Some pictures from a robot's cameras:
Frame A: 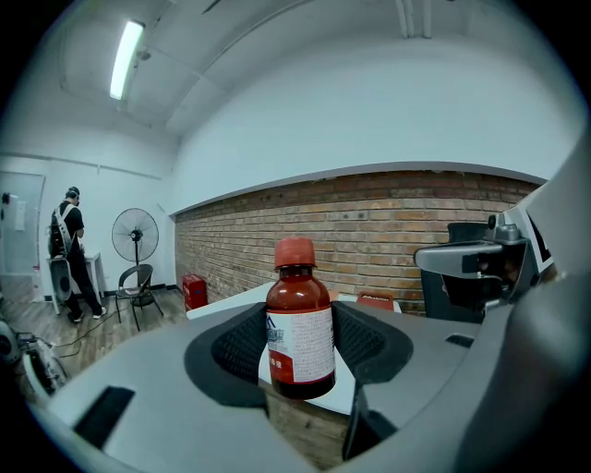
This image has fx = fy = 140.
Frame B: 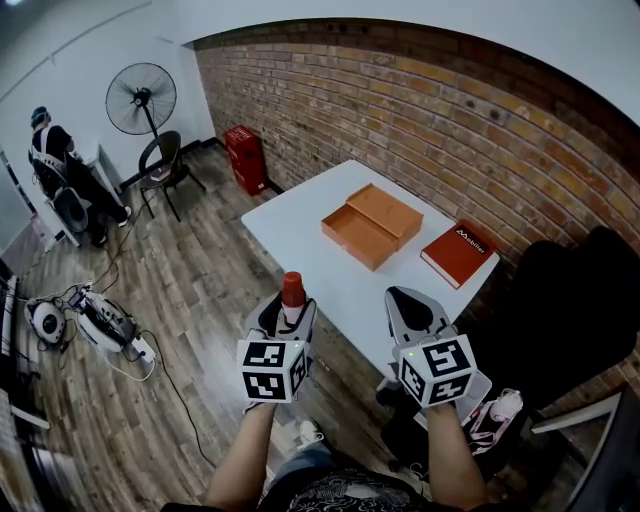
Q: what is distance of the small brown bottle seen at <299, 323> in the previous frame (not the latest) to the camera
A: Approximately 7.1 centimetres.
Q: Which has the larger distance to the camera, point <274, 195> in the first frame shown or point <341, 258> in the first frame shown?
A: Point <274, 195> in the first frame shown.
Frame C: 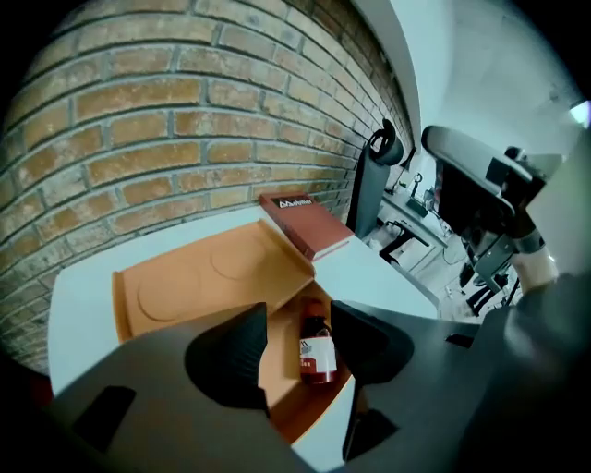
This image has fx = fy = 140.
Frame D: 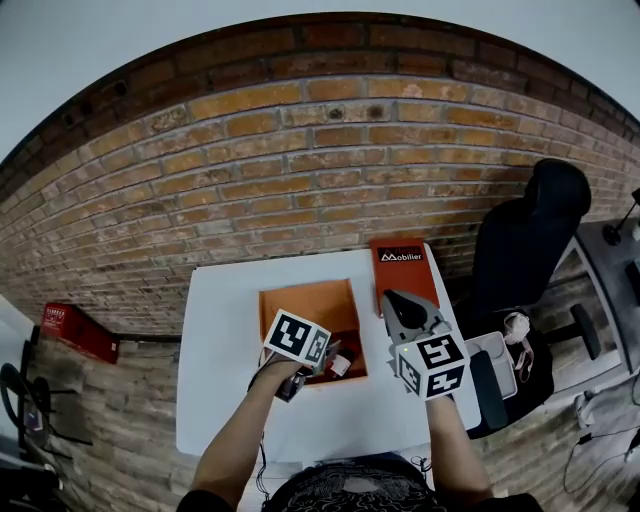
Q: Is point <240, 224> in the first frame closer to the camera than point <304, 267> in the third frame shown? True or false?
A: False.
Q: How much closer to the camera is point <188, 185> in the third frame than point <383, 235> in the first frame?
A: 40.3 centimetres.
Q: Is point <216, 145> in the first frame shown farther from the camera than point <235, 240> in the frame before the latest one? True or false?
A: True.
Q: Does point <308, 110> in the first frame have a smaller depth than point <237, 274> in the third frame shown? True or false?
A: False.
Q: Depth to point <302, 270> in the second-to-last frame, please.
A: Approximately 19.3 centimetres.
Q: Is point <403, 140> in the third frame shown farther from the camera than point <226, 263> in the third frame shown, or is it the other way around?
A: Point <403, 140> in the third frame shown.
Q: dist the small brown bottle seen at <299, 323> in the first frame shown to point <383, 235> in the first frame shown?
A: Approximately 73.2 centimetres.
